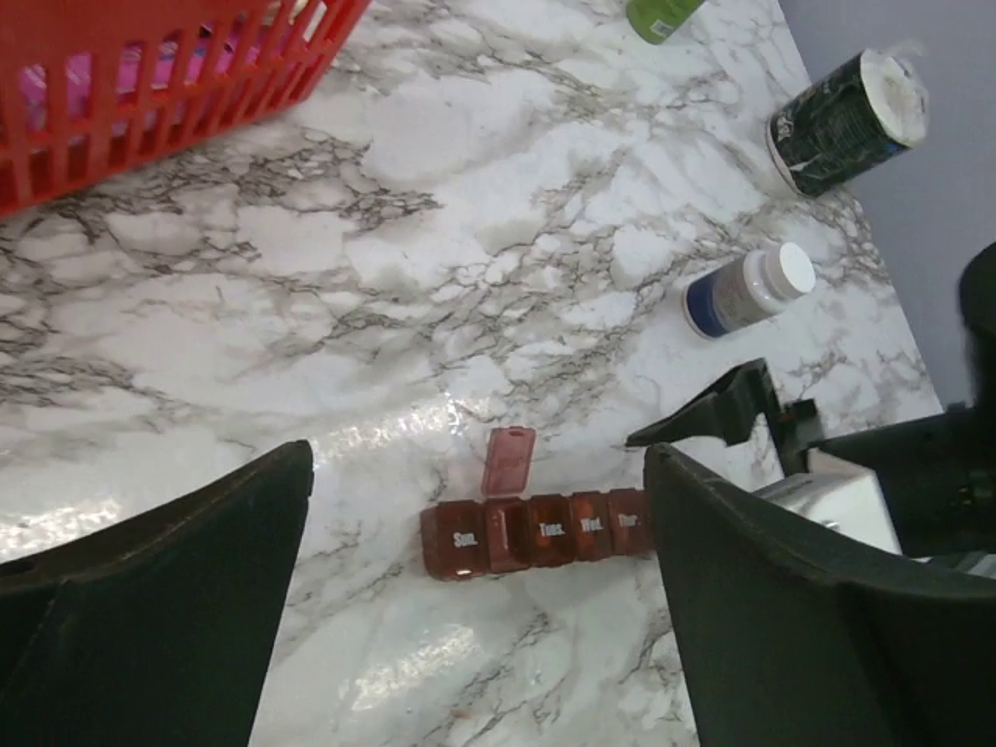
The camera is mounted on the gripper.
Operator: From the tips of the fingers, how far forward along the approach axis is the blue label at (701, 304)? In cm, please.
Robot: about 26.6 cm
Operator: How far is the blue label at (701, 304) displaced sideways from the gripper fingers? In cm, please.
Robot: right 16.0 cm
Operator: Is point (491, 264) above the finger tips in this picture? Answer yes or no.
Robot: yes
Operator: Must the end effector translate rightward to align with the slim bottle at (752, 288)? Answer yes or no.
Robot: yes
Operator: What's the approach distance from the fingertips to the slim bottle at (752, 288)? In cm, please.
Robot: about 24.7 cm
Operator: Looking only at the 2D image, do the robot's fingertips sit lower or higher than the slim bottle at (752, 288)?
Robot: lower
